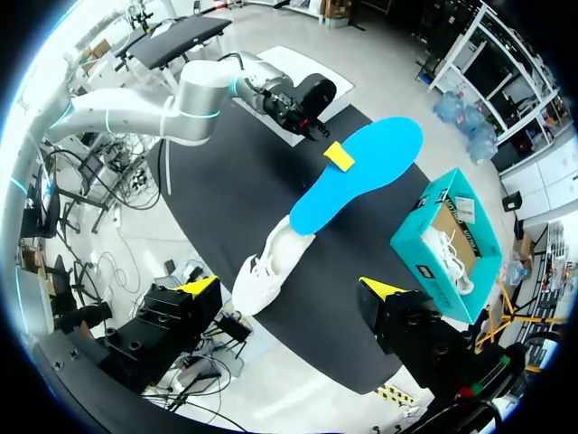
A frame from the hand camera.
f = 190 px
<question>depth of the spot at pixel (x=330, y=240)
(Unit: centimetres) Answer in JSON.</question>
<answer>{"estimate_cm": 50}</answer>
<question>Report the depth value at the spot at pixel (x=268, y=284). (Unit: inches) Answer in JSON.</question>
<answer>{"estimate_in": 15}</answer>
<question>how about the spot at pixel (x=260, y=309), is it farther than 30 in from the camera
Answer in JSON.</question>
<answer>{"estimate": false}</answer>
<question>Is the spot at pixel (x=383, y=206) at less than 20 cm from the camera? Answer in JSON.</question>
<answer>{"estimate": false}</answer>
